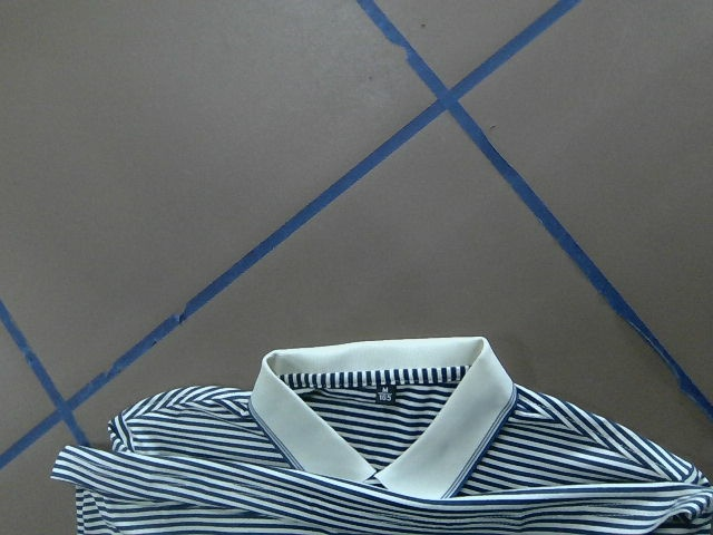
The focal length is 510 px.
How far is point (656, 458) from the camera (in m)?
0.326
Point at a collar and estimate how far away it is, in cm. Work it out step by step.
Pixel: (431, 468)
Edges: (255, 417), (506, 417)
Span in the image = 506 - 255 = 251 px
Physical span: about 17.5 cm
Distance = focal length * physical span / span in the image = 510 * 17.5 / 251 = 35.6 cm
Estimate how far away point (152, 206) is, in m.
0.420
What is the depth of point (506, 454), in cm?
34.4
